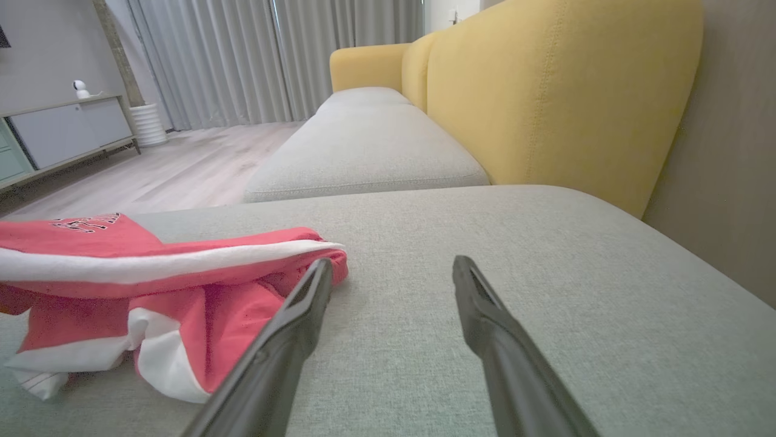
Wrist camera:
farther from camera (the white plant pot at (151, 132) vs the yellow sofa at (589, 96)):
white plant pot
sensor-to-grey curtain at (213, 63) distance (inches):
128.3
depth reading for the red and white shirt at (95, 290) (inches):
6.7
